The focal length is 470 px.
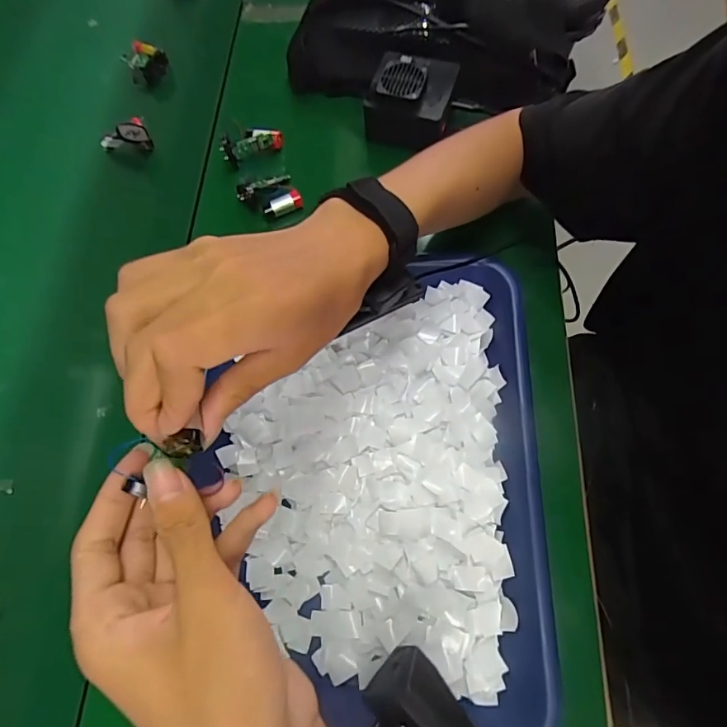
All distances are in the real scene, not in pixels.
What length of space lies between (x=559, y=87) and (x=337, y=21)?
0.24 meters

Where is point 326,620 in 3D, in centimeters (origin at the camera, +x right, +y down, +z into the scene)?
(-2.5, 17.4, 32.2)

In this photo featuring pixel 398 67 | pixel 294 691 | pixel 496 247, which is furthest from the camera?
pixel 398 67

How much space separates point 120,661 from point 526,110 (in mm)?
415

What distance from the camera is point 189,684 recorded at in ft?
0.54

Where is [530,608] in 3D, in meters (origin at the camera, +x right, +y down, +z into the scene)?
(0.105, 0.153, 0.298)

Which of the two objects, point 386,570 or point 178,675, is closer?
point 178,675

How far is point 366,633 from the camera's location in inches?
12.42

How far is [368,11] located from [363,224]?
0.34m

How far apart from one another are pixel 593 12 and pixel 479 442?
104.3cm

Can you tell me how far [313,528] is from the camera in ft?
1.10

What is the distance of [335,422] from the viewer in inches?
14.00

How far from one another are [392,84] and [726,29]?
25.6 centimetres

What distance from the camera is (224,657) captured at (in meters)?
0.17

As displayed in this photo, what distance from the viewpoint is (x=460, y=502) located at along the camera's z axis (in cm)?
33.2

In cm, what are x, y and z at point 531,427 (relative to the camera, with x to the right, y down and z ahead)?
(11.6, 4.4, 32.6)

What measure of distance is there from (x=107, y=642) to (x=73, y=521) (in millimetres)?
292

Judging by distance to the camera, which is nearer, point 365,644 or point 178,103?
point 365,644

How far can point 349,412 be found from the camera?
1.170 feet

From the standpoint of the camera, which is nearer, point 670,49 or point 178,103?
point 178,103

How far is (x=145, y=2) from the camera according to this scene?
23.24 inches

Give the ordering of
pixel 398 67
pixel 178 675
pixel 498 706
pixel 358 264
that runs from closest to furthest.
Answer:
pixel 178 675 < pixel 358 264 < pixel 498 706 < pixel 398 67

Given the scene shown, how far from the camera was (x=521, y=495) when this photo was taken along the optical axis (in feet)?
1.04
